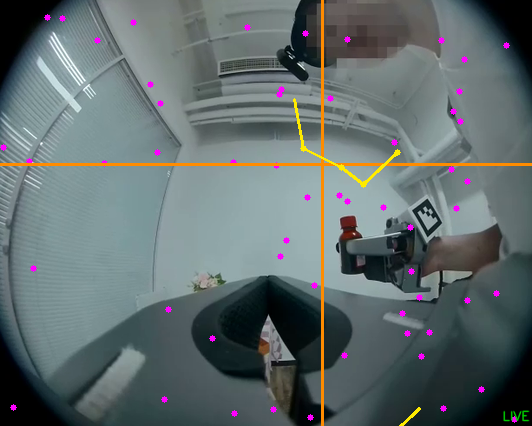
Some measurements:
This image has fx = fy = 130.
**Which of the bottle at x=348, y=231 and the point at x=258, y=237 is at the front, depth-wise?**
The bottle at x=348, y=231 is nearer the lens.

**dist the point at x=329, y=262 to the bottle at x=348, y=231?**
Roughly 105.8 cm in a straight line.

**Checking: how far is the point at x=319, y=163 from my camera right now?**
Roughly 139.7 cm.

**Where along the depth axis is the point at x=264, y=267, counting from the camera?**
It's roughly 110.2 cm from the lens.

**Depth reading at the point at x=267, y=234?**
Around 118.4 cm.

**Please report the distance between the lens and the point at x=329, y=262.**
Looks like 109.0 cm.

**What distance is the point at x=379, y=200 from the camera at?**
Around 124.9 cm.

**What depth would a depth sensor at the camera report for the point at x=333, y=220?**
I'd estimate 120.3 cm.

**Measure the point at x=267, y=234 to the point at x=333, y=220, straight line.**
Around 66.4 cm, point to point.

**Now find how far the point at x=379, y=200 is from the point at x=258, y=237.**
145.8 cm

